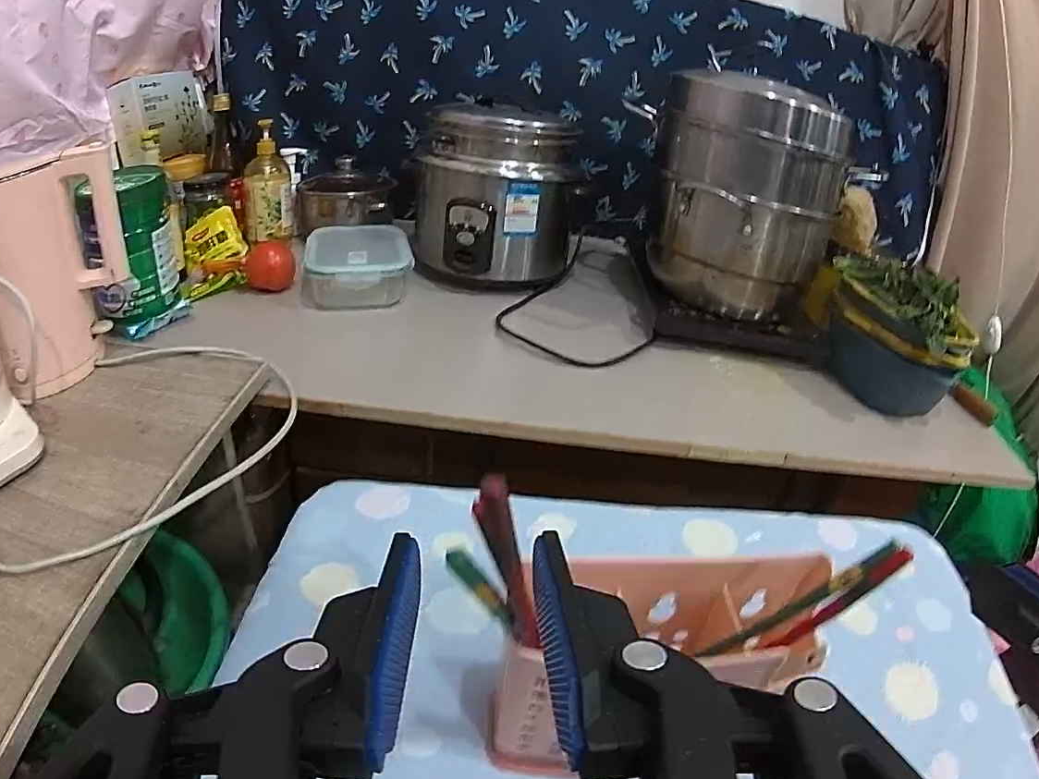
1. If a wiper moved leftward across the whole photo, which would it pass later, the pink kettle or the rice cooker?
the pink kettle
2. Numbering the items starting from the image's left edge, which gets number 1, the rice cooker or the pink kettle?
the pink kettle
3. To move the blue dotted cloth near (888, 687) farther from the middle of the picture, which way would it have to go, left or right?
right
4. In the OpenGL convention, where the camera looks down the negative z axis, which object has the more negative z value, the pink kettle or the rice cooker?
the rice cooker
